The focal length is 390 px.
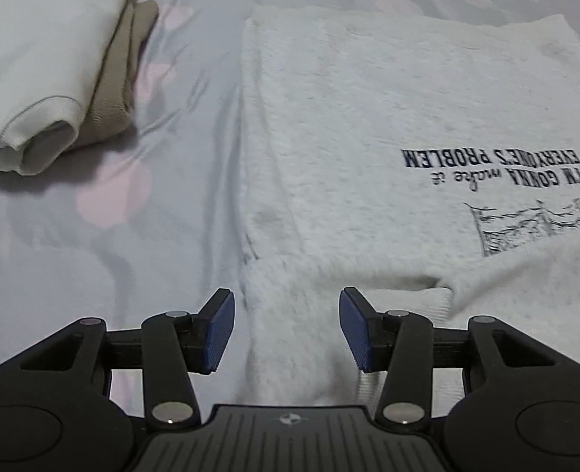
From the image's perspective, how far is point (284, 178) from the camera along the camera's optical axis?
0.32 metres

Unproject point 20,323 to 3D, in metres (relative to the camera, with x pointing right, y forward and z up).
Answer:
(-0.210, 0.250, -0.073)

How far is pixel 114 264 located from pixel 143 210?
0.167 ft

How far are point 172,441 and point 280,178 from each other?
0.26m

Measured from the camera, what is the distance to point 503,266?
0.26m

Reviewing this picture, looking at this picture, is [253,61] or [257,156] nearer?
[257,156]

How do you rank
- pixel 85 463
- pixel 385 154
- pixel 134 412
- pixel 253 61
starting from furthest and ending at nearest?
pixel 253 61, pixel 385 154, pixel 134 412, pixel 85 463

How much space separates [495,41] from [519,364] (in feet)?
1.77

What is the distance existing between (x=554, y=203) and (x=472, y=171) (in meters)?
0.09

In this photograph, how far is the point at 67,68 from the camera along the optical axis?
271 mm

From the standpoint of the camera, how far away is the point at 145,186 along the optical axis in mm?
313

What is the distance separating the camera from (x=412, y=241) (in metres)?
0.28

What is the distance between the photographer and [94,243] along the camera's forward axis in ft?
0.94

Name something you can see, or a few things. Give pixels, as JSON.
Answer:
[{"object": "sleeve cuff", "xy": [429, 300]}]

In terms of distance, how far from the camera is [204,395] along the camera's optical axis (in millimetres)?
233

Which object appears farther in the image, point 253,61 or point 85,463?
point 253,61

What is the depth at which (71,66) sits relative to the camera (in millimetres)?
273

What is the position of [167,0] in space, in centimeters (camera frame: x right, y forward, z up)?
(-18.6, 49.4, 35.0)
